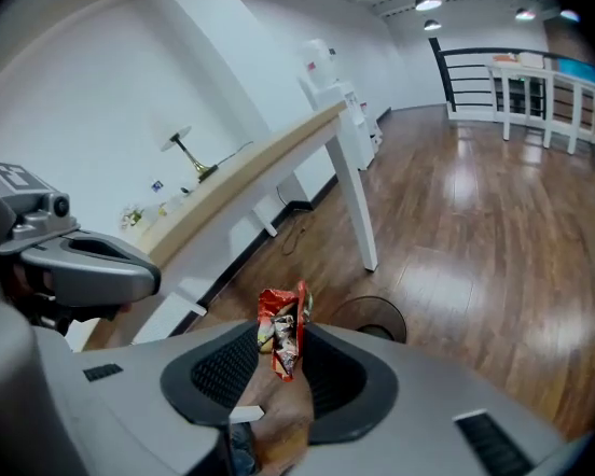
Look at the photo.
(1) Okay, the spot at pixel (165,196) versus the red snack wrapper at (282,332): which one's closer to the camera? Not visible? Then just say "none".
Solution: red snack wrapper at (282,332)
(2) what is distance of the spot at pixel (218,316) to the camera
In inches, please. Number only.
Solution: 42.4
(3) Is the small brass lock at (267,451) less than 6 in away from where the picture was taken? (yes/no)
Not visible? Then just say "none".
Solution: none
